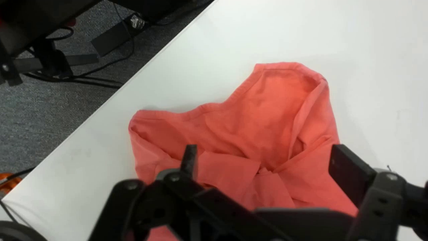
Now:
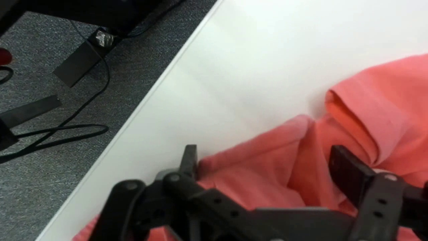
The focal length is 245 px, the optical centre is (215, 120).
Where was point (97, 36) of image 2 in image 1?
[131, 19]
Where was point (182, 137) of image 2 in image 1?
[168, 85]
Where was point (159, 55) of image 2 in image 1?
hidden
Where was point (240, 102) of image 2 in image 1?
[204, 71]
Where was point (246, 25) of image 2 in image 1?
[213, 28]
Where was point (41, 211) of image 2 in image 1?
hidden
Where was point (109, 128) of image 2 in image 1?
hidden
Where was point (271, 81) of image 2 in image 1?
[224, 63]
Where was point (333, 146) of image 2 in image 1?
on the gripper
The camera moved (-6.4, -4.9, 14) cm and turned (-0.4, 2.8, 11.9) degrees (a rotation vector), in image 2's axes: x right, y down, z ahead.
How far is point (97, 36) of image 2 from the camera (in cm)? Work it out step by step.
In image 1: (131, 19)
Lens distortion: small
Corrected for the turn = (131, 19) rotated by (0.4, -2.8, -11.9) degrees = (97, 36)
Parallax in x = 97 - 97 = 0 px, too small to triangulate
Estimated depth: about 80.6 cm
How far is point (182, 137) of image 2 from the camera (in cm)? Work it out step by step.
In image 1: (168, 85)
Lens distortion: small
Corrected for the turn = (168, 85) rotated by (0.4, -2.8, -11.9) degrees = (149, 95)
Parallax in y = 95 - 137 = -42 px
Pixels from centre = 95 - 120 = -25 px
Depth = (focal length * move down - pixels from centre * move ahead) / parallax = (245 * (-4.9) - (-25) * 14) / (-42) = (-1200.5 - (-350)) / (-42) = -850.5 / (-42) = 20.2 cm
